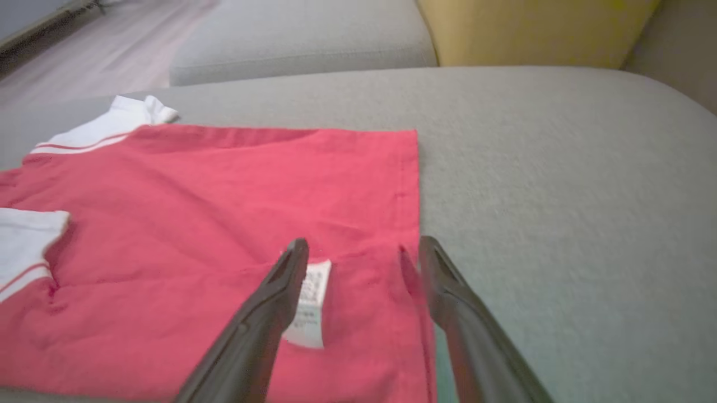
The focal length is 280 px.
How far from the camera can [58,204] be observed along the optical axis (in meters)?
0.238

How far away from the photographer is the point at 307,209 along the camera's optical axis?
0.698ft

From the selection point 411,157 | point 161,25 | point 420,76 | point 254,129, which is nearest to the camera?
point 411,157

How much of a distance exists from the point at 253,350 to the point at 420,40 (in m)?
0.634

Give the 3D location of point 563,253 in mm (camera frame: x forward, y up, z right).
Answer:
(186, -20, 139)

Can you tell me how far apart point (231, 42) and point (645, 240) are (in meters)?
0.690

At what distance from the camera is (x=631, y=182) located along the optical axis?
0.220m

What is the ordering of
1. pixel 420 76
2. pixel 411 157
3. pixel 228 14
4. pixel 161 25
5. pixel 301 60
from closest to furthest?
pixel 411 157 → pixel 420 76 → pixel 301 60 → pixel 228 14 → pixel 161 25

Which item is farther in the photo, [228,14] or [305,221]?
[228,14]

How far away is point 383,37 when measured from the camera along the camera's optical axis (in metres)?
0.524

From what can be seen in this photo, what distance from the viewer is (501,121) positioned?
0.274 m

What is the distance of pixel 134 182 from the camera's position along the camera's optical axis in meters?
0.249

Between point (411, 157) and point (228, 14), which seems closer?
point (411, 157)

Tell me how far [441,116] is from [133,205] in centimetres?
29.8

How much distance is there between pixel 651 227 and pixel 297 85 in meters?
0.379

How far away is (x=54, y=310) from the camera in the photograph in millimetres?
180

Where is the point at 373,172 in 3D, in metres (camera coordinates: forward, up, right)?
(0.232, 0.044, 0.012)

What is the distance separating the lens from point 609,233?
0.193 metres

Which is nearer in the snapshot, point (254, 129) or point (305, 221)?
point (305, 221)

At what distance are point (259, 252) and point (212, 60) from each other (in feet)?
1.736

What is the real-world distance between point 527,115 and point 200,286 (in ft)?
1.091

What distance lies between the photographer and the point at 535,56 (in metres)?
0.455

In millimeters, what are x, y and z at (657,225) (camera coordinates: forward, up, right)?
(195, -1, 221)
